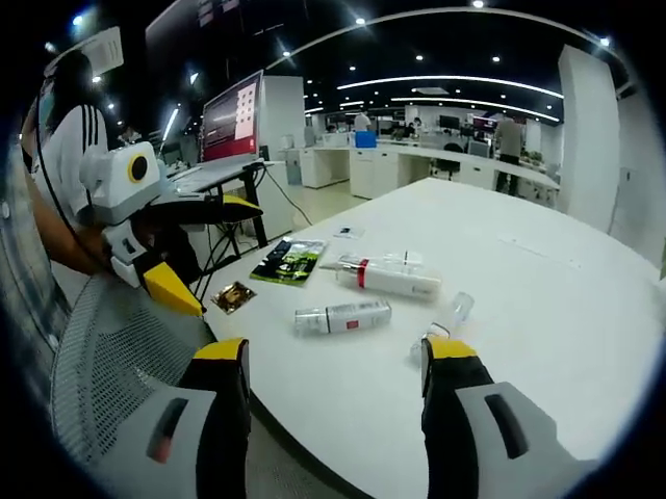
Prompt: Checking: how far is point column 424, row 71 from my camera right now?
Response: 3601 mm

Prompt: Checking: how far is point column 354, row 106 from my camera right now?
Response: 5217 mm

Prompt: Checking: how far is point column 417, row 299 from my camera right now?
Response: 307 mm

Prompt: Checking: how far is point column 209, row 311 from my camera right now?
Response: 304 mm

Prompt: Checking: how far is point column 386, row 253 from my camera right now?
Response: 434 mm

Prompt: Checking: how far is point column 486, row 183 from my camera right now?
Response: 1840 mm

